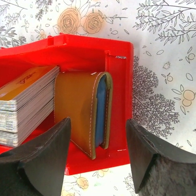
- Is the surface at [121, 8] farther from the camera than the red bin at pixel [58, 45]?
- Yes.
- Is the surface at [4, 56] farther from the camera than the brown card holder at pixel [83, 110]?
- Yes.
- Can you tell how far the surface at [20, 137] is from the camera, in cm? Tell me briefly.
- The depth of the surface at [20, 137] is 19.4 centimetres.
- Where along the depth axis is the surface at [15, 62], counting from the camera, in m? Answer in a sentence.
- Relative to the camera, the surface at [15, 62] sits at a depth of 0.215 metres.
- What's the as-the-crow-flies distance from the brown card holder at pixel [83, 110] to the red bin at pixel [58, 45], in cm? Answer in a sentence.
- Measured in 3D, the distance from the brown card holder at pixel [83, 110] to the red bin at pixel [58, 45] is 6.2 centimetres.
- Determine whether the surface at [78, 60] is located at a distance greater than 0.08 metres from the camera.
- Yes.
